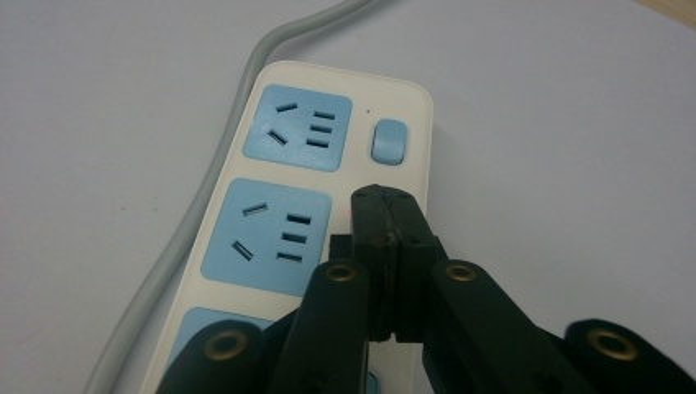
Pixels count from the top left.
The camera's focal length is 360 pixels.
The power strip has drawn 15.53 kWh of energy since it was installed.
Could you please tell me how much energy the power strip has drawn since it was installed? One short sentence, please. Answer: The power strip has drawn 15.53 kWh since it was installed.
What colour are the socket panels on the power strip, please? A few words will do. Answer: Light blue
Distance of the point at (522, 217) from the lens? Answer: about 14.9 cm
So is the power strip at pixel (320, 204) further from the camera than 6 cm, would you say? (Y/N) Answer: Y
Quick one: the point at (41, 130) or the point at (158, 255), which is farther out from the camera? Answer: the point at (41, 130)
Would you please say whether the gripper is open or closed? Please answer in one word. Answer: Closed
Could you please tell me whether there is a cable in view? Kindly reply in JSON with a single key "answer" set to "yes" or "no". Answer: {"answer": "yes"}
